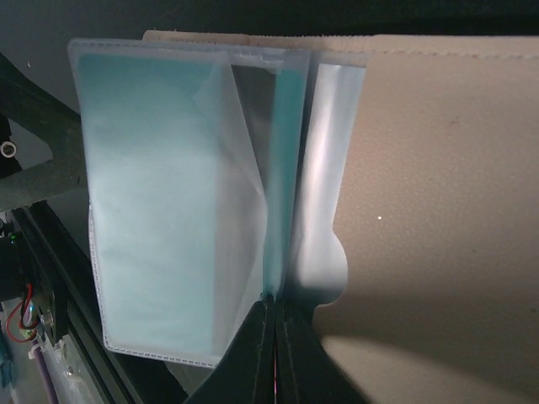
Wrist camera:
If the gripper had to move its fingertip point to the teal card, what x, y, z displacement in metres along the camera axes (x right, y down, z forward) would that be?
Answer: (-0.036, -0.033, -0.006)
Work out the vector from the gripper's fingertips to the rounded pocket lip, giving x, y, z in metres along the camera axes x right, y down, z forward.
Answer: (0.012, -0.015, -0.016)
